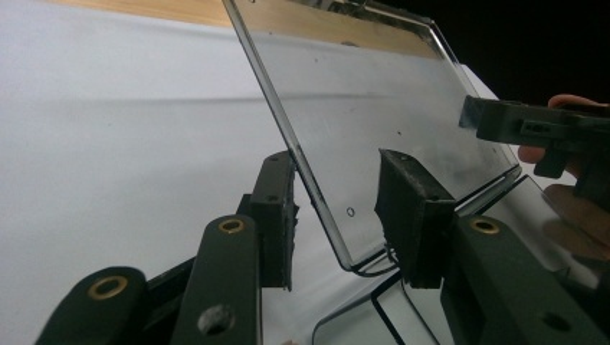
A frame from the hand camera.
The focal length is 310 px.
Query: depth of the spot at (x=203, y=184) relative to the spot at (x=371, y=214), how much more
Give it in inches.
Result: 1 inch
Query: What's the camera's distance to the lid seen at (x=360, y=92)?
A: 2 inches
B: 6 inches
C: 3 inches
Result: B: 6 inches
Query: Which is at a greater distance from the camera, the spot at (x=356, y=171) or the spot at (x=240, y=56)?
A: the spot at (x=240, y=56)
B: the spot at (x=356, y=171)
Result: A: the spot at (x=240, y=56)
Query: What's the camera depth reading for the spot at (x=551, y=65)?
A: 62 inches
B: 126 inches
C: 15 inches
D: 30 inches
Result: D: 30 inches
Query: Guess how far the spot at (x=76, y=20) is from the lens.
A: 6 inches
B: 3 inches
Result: A: 6 inches
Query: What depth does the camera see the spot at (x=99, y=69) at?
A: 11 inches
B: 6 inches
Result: B: 6 inches
